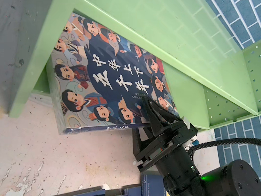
Between the cartoon book near (x=106, y=75) and pixel (x=83, y=144), what's closest to the camera? Format: JSON -> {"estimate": "cartoon book near (x=106, y=75)"}
Could you estimate how far the shelf near (x=137, y=14) is from the camera in mm? Roughly is fine. Format: JSON -> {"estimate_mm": 169}
At what distance from the camera does pixel (x=244, y=76) appear in mm? Roughly is fine. Format: JSON -> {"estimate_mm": 406}
Camera-to-pixel (x=182, y=30) range in mm? Roughly is fine. Format: JSON -> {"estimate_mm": 225}
At what distance from the camera does pixel (x=180, y=58) appear in mm? Roughly is fine. Format: JSON -> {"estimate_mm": 195}
